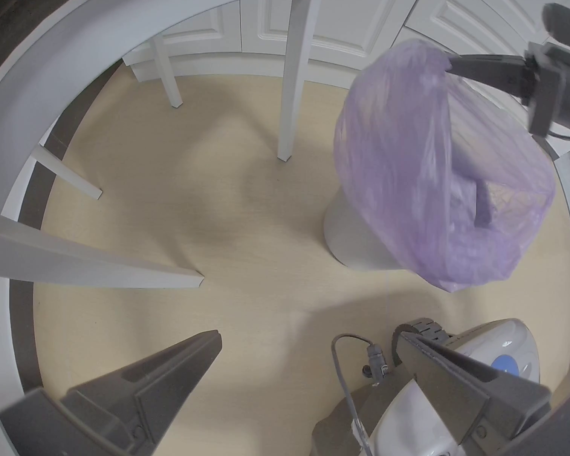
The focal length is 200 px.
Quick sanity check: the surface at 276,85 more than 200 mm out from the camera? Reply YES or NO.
YES
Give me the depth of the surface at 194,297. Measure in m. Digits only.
0.358
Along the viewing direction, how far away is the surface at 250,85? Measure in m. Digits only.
0.524
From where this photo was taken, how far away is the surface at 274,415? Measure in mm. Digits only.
301
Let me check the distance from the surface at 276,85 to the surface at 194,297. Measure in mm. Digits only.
616
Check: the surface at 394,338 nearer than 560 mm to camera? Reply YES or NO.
YES
